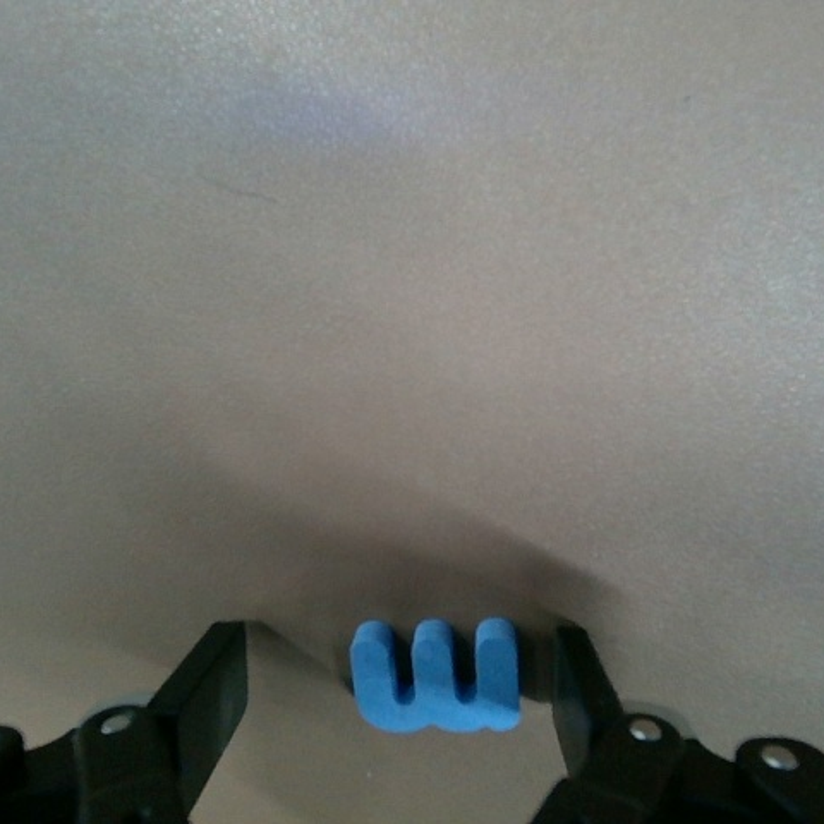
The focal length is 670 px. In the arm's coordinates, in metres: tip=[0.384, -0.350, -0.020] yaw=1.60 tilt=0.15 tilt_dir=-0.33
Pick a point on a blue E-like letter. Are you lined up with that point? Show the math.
Blue E-like letter: at (436, 678)
Going straight down, the gripper lands at: (399, 670)
Gap right in the image ~ 0.010 m
Gap up in the image ~ 0.010 m
Image right, in the arm's axes = (cos(yaw), sin(yaw)) = (cos(1.60), sin(1.60)) = (-0.029, 1.000)
Image up, in the arm's axes = (-sin(yaw), cos(yaw)) = (-1.000, -0.029)
Move = gap right * image right + gap up * image up = 0.010 * (-0.029, 1.000) + 0.010 * (-1.000, -0.029) = (-0.010, 0.010) m
Target = tip + move = (0.384, -0.350) + (-0.010, 0.010) = (0.374, -0.340) m
Length of the move = sqrt((-0.010)**2 + 0.010**2) = 0.014 m
Lined up (within 0.02 m)? 0.014 < 0.02, so yes
